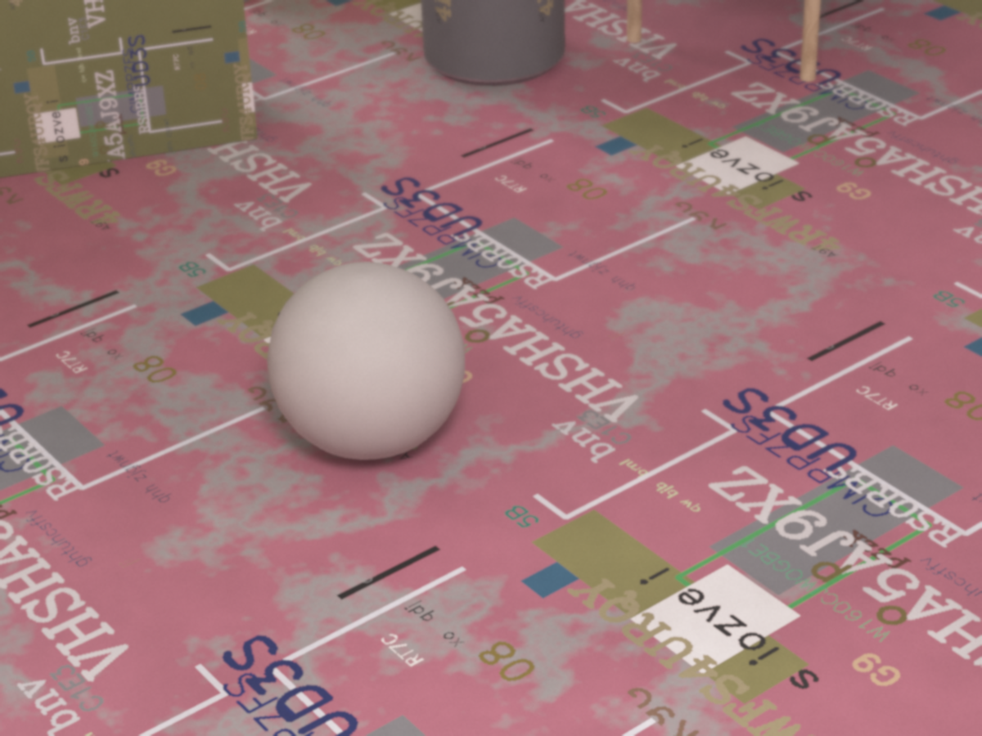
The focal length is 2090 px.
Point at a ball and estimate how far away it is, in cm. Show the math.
Location: (366, 361)
Endpoints: (267, 360), (464, 360)
Apparent span = 464 - 267 = 197 px
Real span ≈ 6.5 cm
Distance = focal length * real span / apparent span = 2090 * 6.5 / 197 = 69.0 cm
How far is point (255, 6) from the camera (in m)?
1.033
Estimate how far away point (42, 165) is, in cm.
89.3
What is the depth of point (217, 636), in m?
0.641
